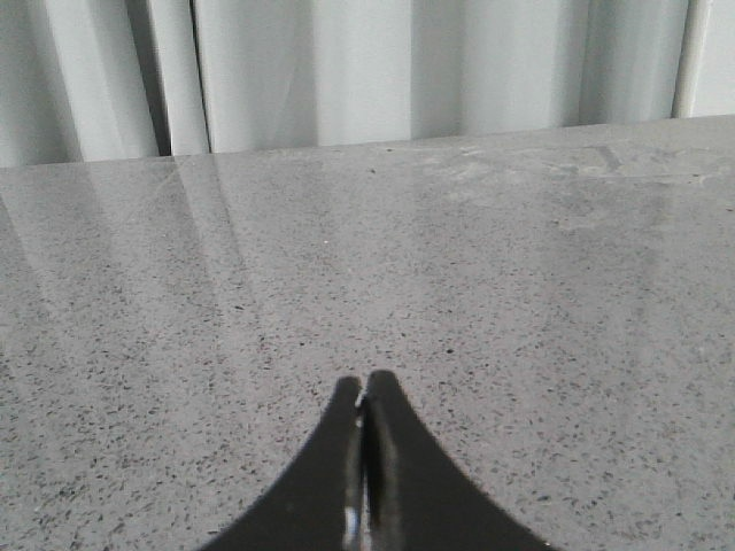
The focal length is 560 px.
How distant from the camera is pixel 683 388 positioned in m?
0.239

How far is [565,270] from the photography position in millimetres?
339

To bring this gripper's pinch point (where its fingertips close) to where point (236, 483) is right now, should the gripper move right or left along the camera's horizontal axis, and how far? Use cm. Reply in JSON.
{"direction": "left", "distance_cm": 5.0}

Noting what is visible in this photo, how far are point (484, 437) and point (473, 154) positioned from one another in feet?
1.330

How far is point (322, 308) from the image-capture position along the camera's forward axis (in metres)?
0.319

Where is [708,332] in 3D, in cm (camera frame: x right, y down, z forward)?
(16.5, 3.4, 27.4)

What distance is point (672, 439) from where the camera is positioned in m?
0.214

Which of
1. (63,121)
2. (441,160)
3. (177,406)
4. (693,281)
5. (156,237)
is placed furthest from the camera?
(63,121)

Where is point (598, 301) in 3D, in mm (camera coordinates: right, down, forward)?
(126, 21, 306)

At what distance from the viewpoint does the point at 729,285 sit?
0.311 meters

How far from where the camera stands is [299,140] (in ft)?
2.212

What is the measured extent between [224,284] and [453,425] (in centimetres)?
18.4

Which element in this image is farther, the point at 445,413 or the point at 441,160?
the point at 441,160

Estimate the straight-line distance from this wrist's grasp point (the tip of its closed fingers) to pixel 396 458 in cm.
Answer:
3.6

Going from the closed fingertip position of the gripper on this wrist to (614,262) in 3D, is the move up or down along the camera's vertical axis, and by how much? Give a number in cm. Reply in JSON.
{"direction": "up", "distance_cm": 3.2}

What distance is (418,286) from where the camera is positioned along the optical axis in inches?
13.17

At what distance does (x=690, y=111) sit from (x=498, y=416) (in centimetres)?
56.4

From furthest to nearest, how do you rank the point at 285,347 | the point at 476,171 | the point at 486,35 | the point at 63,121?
1. the point at 63,121
2. the point at 486,35
3. the point at 476,171
4. the point at 285,347

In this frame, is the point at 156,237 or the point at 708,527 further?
the point at 156,237

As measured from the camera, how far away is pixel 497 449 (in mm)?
216

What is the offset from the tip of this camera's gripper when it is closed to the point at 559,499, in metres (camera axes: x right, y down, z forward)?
(0.064, 0.049, 0.077)

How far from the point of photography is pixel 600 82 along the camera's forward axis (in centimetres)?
65.9

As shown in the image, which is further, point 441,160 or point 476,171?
point 441,160

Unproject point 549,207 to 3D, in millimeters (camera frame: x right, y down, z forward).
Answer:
(142, -42, 432)

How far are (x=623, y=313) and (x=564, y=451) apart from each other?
0.356 ft

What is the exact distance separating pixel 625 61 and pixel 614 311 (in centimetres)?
44.9

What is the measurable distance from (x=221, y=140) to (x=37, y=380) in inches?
16.44
